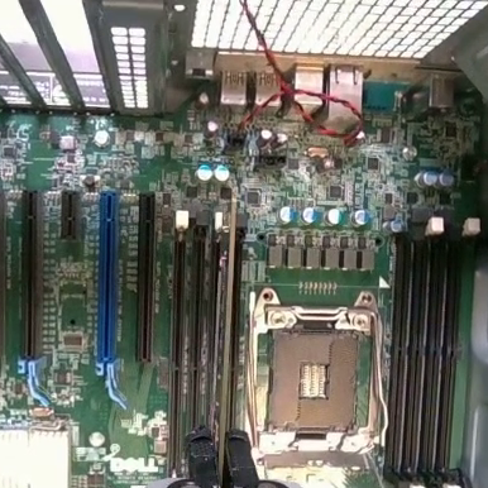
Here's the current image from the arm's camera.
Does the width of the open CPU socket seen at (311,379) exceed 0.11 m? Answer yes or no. no
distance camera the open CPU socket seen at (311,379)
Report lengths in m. approximately 0.279 m
